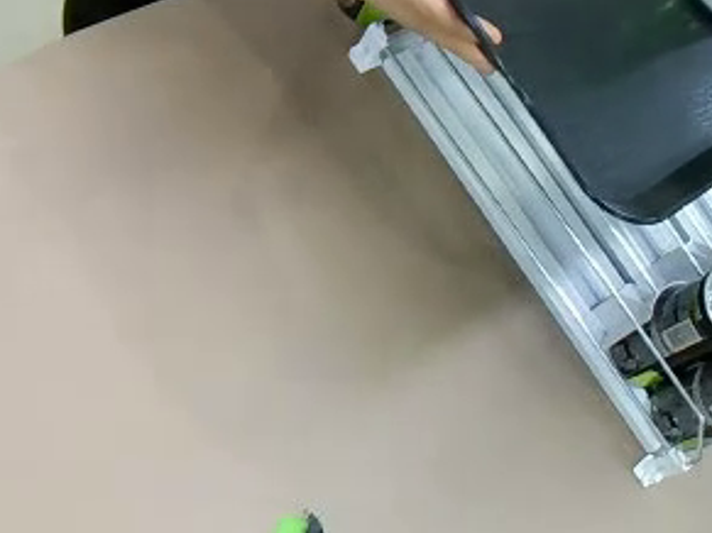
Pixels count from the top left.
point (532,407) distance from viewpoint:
22.9 in.
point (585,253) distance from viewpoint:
24.9 in.
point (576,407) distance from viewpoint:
23.4 in.
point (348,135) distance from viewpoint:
24.1 in.
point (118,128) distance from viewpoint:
22.1 in.
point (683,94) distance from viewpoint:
19.2 in.
